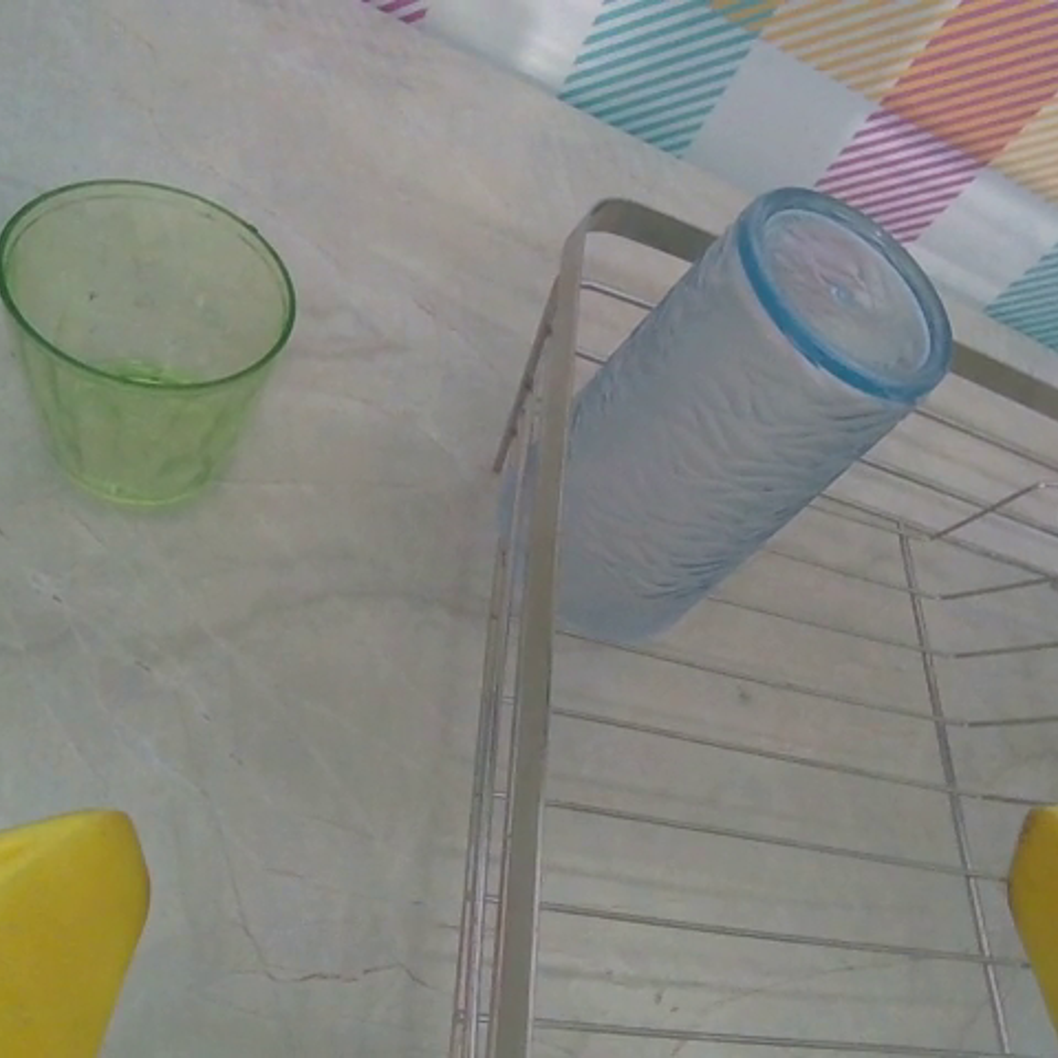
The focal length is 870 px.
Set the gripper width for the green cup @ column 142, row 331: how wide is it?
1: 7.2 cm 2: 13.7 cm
1: 7.2 cm
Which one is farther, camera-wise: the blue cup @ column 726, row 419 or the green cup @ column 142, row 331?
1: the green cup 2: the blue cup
1: the green cup
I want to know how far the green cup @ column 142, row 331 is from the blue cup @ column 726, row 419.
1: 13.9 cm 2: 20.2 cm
2: 20.2 cm
